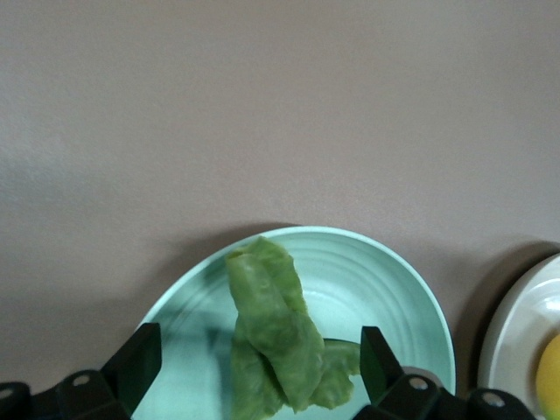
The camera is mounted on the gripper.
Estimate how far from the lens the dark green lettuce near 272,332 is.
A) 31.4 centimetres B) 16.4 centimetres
B)
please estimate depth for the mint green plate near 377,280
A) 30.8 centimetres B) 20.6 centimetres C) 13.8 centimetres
B)
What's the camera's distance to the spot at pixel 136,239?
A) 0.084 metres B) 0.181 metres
B)
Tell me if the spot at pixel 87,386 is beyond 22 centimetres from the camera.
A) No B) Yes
A)
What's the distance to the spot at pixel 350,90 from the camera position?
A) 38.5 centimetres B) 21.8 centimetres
B)
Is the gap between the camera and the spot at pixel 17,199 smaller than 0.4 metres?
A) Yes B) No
A)
